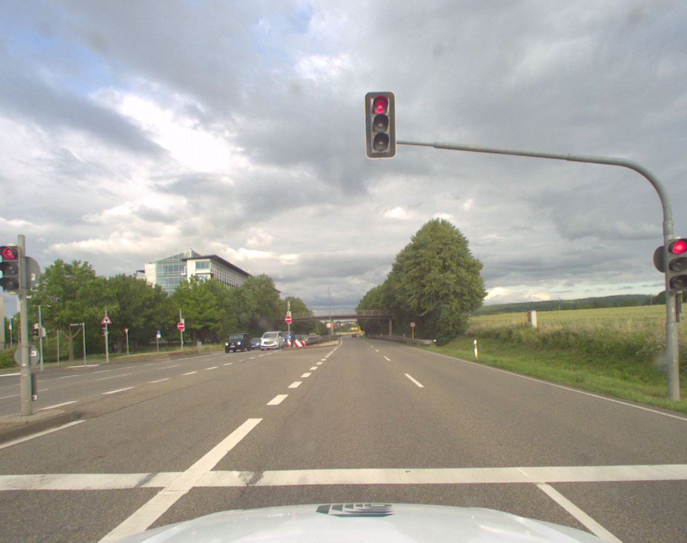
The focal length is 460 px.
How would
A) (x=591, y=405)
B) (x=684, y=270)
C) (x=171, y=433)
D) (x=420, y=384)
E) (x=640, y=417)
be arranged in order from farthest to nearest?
(x=420, y=384), (x=684, y=270), (x=591, y=405), (x=640, y=417), (x=171, y=433)

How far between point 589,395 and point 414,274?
37392mm

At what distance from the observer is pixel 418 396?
10.4 m

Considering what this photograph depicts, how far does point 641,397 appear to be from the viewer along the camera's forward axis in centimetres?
957

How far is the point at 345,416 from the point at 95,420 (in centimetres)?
460

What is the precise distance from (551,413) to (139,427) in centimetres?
719

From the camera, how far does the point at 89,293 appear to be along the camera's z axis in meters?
48.3

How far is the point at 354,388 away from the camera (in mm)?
12214

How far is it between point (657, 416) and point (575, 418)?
1374mm

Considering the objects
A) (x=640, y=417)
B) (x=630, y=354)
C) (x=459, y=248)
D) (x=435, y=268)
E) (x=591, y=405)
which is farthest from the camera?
(x=459, y=248)

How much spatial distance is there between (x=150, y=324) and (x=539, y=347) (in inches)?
1903

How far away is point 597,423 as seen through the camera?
7.08m

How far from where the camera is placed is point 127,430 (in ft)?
24.0

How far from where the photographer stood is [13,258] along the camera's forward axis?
829 centimetres

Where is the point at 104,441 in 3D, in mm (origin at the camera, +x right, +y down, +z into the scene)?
(-3508, 2466, 6552)

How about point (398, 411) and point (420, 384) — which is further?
point (420, 384)

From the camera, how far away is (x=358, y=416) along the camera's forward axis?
799cm

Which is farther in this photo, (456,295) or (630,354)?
(456,295)

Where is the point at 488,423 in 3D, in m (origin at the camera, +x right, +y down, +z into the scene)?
(2.37, 2.44, 7.23)

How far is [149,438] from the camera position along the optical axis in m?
6.71

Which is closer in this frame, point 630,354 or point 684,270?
point 684,270

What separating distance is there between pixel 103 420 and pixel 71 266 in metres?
51.0

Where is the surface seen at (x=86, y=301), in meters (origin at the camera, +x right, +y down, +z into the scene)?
(-27.52, 3.28, 49.65)
